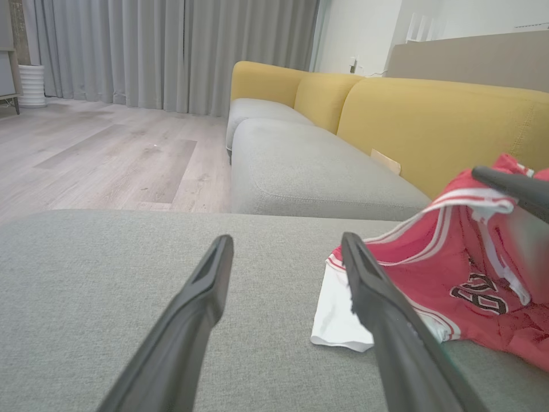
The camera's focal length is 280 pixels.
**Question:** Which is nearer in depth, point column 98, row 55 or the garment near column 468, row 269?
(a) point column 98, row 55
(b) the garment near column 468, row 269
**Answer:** b

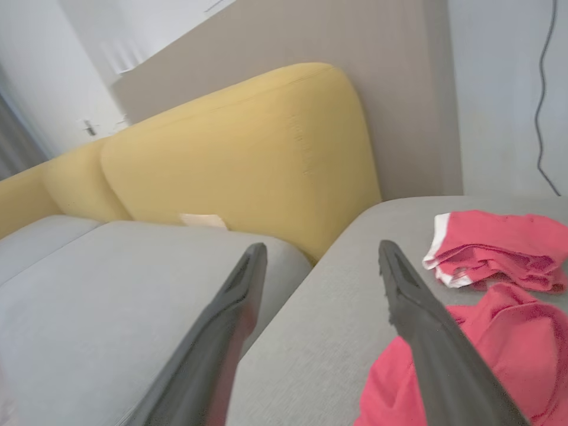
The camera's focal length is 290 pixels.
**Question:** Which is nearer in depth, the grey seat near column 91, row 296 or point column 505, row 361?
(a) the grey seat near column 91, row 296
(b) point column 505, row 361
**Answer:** b

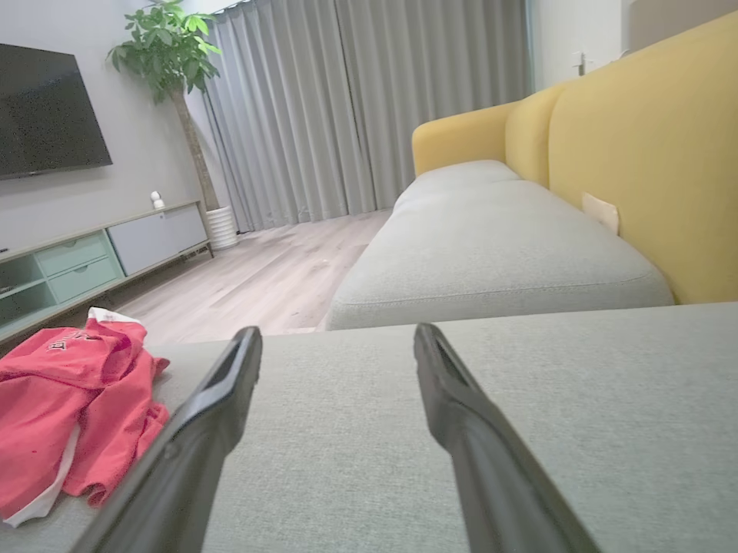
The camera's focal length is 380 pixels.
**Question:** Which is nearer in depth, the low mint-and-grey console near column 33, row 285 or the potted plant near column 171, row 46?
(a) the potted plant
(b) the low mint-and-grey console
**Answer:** b

